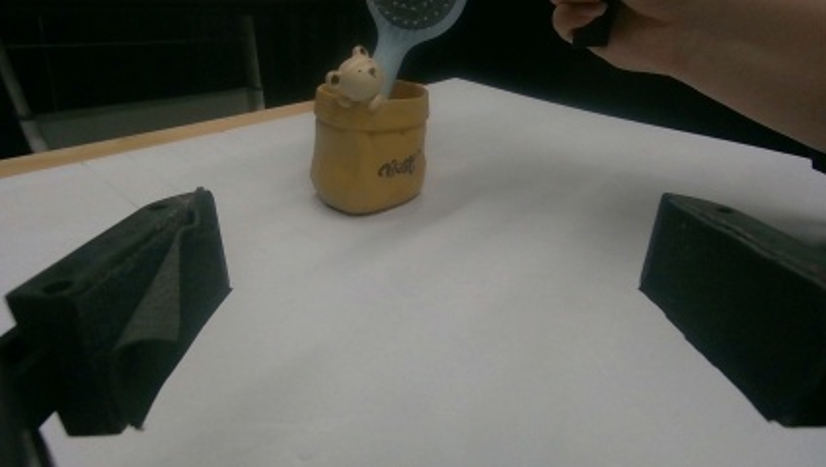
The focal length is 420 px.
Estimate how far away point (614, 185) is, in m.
0.481
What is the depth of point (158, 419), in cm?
20.8
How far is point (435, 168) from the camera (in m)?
0.489
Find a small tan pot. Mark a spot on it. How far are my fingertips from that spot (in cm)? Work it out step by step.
Where the fingertips would meet: at (431, 215), depth ≈ 10.8 cm
Small tan pot: at (369, 156), depth ≈ 37.7 cm
Ahead = object depth - fingertip depth = 37.7 - 10.8 = 26.9 cm
Right of the fingertips ≈ -4.4 cm
Down from the fingertips ≈ -6.4 cm
Total distance = √(ahead² + right² + down²) = √(26.9² + (-4.4)² + (-6.4)²) = 28.0 cm
